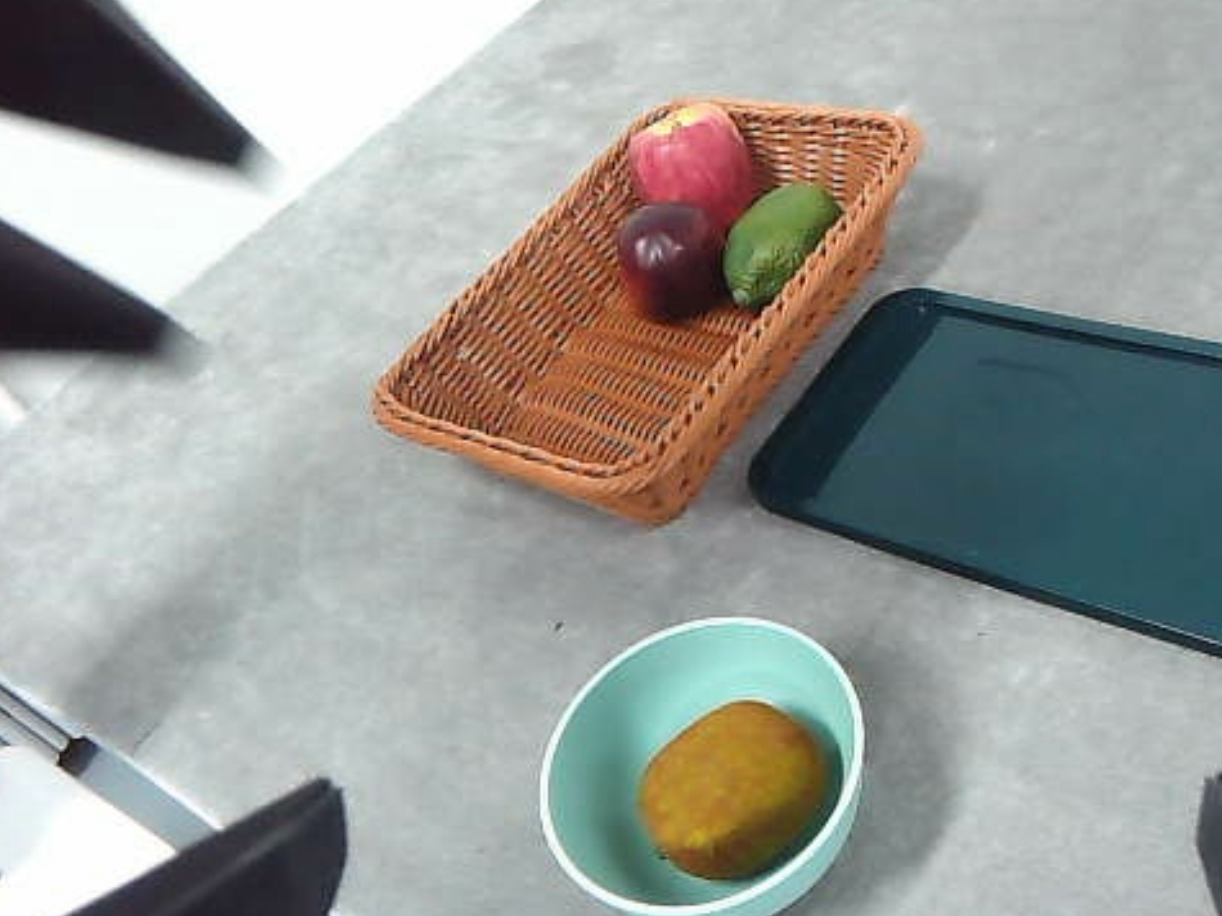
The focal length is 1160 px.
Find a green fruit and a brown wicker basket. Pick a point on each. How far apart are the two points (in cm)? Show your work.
Green fruit: pixel (783, 227), depth ≈ 60.3 cm
Brown wicker basket: pixel (541, 376), depth ≈ 65.5 cm
Gap in the image plane ≈ 15.3 cm
Depth gap = 65.5 - 60.3 = 5.2 cm
Total distance = √(gap in the image plane² + depth gap²) = √(15.3² + 5.2²) = 16.2 cm
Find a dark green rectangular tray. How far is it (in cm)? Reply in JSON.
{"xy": [1176, 487], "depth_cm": 50.1}
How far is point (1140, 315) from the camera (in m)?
0.582
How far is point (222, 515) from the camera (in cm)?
66.0
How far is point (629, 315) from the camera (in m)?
0.672
